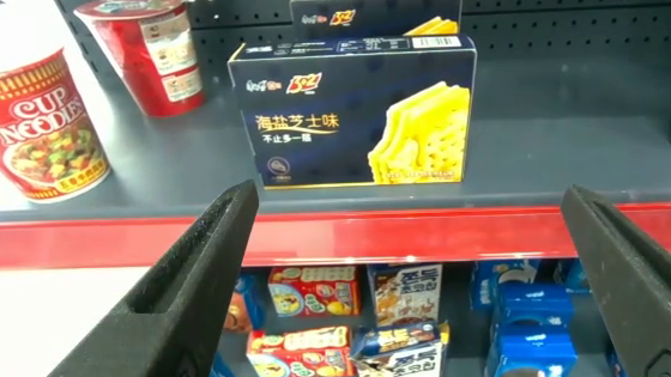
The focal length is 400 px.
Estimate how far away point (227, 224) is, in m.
0.103
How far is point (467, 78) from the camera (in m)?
0.253
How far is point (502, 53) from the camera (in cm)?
49.6
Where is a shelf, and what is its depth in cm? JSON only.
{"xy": [570, 159], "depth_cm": 33.0}
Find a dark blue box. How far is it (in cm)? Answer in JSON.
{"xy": [354, 111], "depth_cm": 27.0}
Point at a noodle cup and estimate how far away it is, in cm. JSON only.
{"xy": [44, 117], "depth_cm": 29.8}
